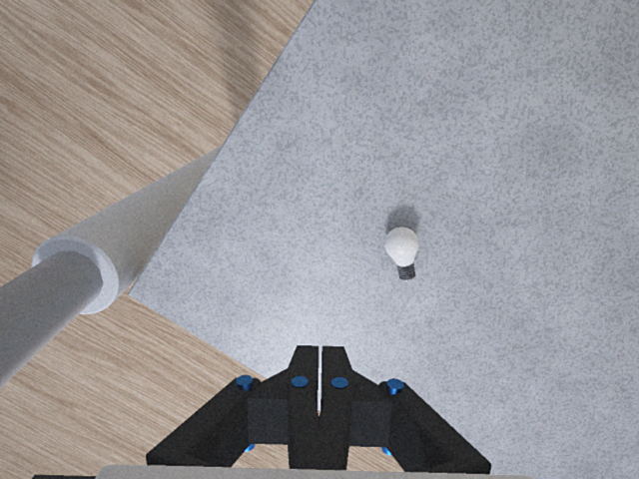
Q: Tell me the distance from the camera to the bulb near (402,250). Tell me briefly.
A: About 38.4 centimetres from the camera.
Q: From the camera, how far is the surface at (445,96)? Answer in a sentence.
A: Its depth is about 36.5 centimetres.
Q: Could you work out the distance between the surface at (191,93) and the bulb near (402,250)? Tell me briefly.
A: Estimated: 111.0 centimetres.
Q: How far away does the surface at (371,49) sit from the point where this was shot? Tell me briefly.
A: Roughly 35.4 centimetres from the viewpoint.
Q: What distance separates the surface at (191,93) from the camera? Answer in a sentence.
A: It's about 127.4 centimetres away.
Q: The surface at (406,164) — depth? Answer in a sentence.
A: I'd say 38.7 centimetres.
